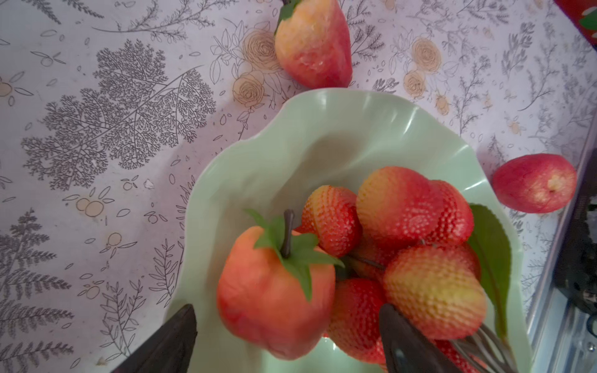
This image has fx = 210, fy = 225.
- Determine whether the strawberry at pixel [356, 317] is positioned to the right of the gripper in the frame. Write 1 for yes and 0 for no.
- 1
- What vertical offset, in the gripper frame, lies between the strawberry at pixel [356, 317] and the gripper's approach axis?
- Down: 0.3 inches
